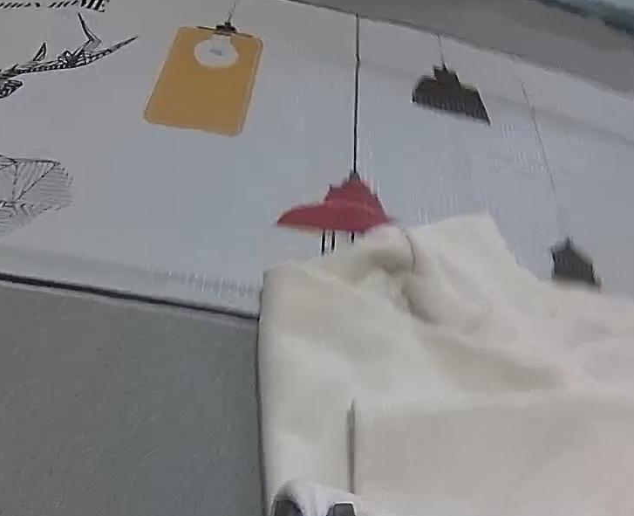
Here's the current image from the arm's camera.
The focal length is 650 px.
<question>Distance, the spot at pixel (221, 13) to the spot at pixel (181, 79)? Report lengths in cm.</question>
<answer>10.0 centimetres</answer>
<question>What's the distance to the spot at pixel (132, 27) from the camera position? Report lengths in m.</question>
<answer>0.437 metres</answer>
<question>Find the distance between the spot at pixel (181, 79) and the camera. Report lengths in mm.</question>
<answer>403 millimetres</answer>
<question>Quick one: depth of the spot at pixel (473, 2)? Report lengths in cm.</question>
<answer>58.8 centimetres</answer>
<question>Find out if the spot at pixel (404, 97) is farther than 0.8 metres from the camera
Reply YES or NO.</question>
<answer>NO</answer>
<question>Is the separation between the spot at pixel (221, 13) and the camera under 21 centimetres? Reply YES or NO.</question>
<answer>NO</answer>
